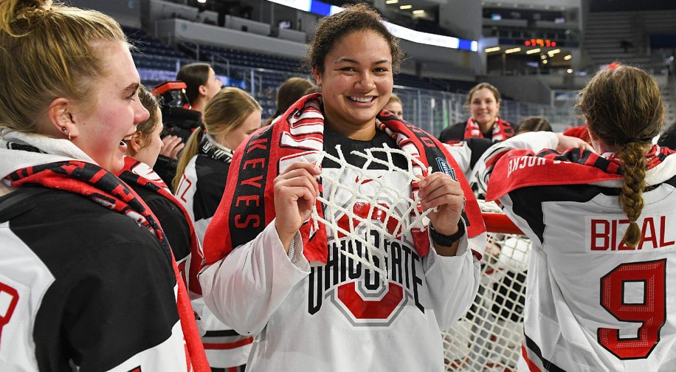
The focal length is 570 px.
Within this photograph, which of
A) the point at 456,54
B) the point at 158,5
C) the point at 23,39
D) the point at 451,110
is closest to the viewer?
the point at 23,39

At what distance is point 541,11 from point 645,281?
22.8 m

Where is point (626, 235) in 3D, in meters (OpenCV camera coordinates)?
(0.74, 0.13, 1.48)

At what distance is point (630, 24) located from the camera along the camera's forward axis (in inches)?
832

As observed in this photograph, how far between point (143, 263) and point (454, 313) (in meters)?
0.80

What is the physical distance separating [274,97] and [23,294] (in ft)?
30.6

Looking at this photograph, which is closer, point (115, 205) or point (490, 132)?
point (115, 205)

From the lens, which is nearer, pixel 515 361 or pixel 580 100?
pixel 580 100

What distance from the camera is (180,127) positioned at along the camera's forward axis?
2752 millimetres

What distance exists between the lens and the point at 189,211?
7.20 ft

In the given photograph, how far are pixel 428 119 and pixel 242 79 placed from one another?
338cm

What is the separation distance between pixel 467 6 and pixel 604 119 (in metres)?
21.0

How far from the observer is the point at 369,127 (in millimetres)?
1427

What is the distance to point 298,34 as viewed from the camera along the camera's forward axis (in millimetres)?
15750

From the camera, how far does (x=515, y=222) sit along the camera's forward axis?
1.68 m

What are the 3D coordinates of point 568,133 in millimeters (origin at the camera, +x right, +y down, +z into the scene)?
(903, -205, 2250)

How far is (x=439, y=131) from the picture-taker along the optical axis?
29.5 ft

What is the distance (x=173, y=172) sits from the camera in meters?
2.69

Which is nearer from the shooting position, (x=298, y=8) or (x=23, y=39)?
(x=23, y=39)

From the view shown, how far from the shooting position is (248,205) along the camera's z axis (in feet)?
4.07

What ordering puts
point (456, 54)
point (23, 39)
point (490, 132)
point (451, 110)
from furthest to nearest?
point (456, 54), point (451, 110), point (490, 132), point (23, 39)

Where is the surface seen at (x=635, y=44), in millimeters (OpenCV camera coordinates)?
(10742, -5107, 20734)

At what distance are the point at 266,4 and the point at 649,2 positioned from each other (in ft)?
48.1
